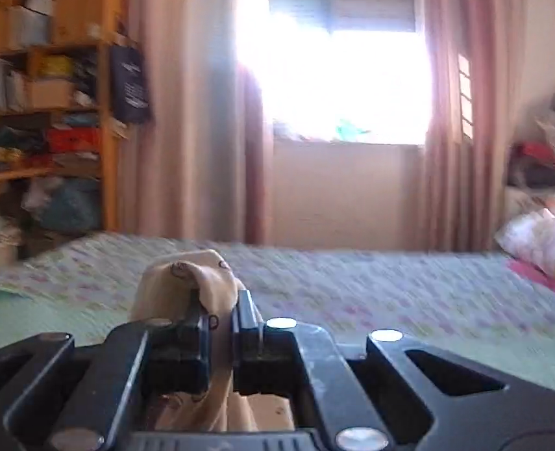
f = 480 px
How much distance separates the camera from point (525, 119)?

Somewhere near 7.6 ft.

What depth does the camera see point (483, 49) at?

Somewhere near 7.3 ft.

Point (351, 225) is how far from the camera?

The depth is 8.7 ft.

Which is nearer to the camera, would you say: point (149, 444) or point (39, 125)?

Point (149, 444), it seems.

Give the depth of point (312, 229) relative to the camera.

8.7 ft.

